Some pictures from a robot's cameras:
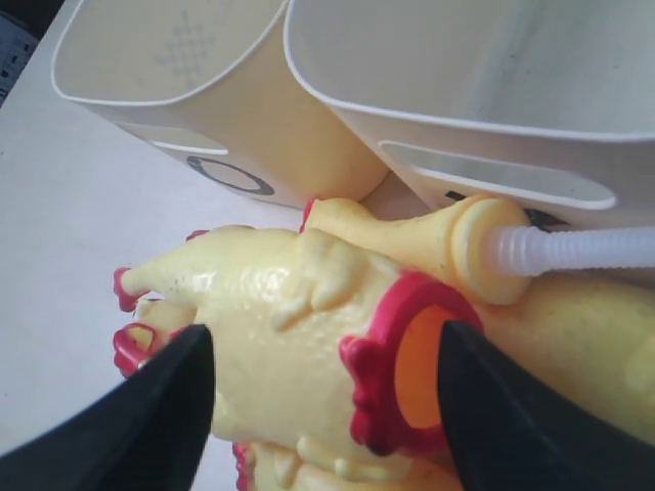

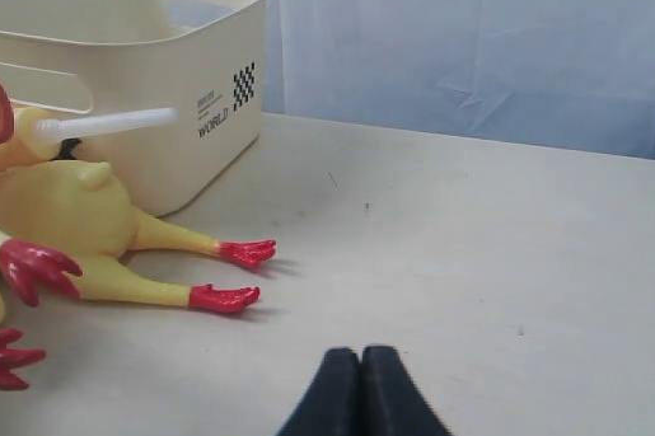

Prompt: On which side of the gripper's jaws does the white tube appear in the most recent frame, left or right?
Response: left

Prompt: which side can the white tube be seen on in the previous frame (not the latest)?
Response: right

